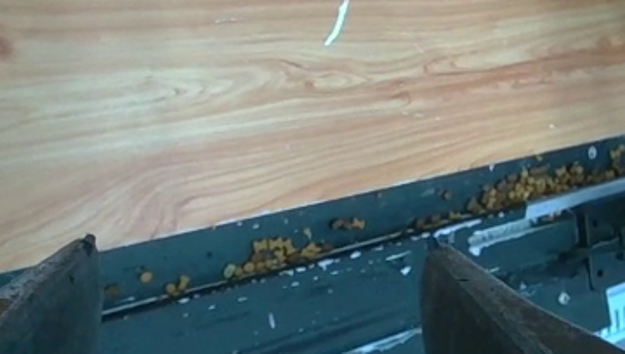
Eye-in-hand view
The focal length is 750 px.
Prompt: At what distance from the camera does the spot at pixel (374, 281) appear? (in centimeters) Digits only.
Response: 50.2

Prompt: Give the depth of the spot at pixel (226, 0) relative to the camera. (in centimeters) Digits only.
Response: 43.9

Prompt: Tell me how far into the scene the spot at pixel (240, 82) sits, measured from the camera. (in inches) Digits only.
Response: 17.6

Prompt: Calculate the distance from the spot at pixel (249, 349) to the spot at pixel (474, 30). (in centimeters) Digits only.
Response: 27.2

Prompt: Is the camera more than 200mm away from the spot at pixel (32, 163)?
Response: yes

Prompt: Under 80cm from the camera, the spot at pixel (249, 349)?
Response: yes

